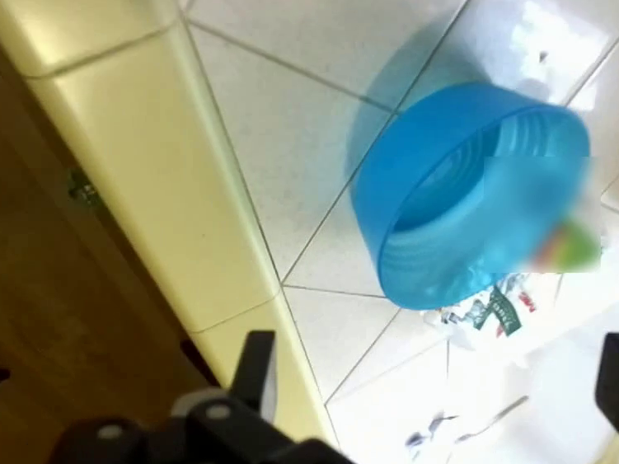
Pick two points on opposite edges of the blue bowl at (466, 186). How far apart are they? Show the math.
True size ≈ 12.3 cm
Edges: (364, 238), (585, 128)
Apparent size = √((585 - 364)² + (238 - 128)²) = 247 px
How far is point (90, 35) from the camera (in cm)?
18.9
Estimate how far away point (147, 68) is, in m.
0.205
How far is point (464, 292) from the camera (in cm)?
37.5
